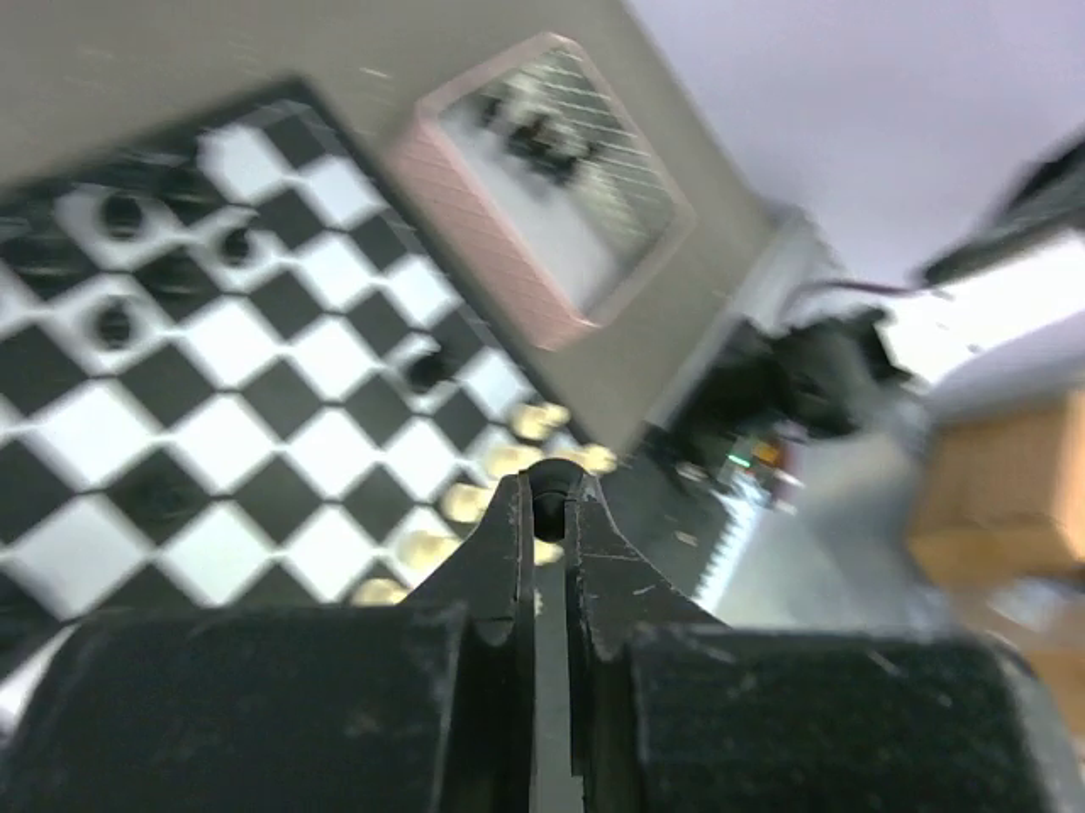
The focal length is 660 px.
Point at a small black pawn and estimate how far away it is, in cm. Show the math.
Location: (122, 212)
Opposite edges: (122, 192), (122, 239)
Size in pixels = 239 − 192 = 47 px
True size ≈ 2.2 cm
Distance from the camera = focal length × true size ÷ size in pixels = 660 × 2.2 ÷ 47 = 30.9 cm
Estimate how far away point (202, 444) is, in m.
0.30
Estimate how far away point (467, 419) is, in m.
0.39
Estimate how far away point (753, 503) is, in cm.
56.6
